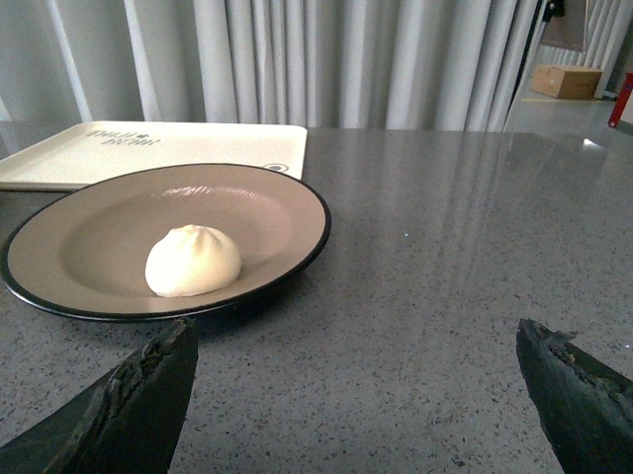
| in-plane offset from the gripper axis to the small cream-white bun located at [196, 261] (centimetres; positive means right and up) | (-7.8, -5.3) |
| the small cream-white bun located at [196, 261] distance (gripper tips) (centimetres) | 14.8 |
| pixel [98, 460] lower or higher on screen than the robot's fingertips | lower |
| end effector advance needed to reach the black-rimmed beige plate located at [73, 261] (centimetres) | 15.0 |
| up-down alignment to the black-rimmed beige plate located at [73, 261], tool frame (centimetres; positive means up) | -7.7 |
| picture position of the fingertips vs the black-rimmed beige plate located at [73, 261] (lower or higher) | lower |
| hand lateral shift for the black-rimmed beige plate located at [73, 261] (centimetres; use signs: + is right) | -17.6 |
